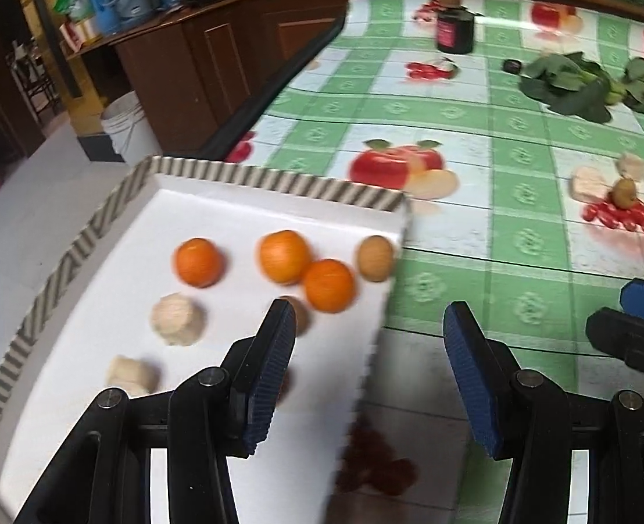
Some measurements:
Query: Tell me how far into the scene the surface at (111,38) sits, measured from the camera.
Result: About 114.4 cm from the camera.
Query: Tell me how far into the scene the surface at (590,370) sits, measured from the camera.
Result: About 15.7 cm from the camera.
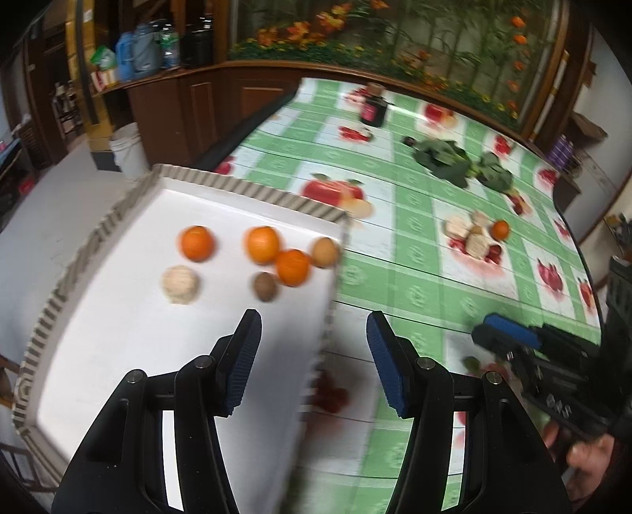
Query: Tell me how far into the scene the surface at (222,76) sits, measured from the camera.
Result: About 99.3 cm from the camera.
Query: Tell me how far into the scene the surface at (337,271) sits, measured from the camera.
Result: About 19.2 cm from the camera.
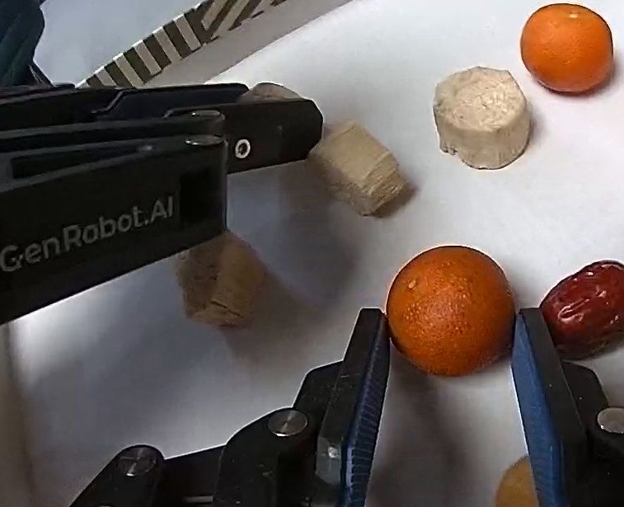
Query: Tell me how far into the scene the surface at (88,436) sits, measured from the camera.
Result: About 16.4 cm from the camera.
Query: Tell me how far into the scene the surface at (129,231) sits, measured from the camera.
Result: About 7.5 cm from the camera.
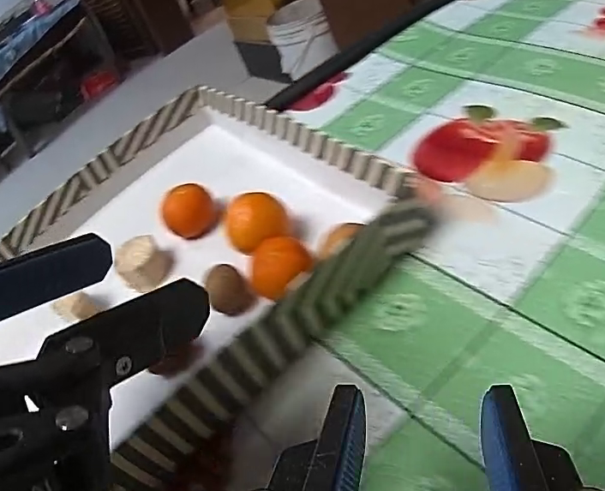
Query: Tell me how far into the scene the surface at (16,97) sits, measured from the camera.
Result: About 328.7 cm from the camera.
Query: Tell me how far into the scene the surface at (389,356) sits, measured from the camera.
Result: About 21.3 cm from the camera.
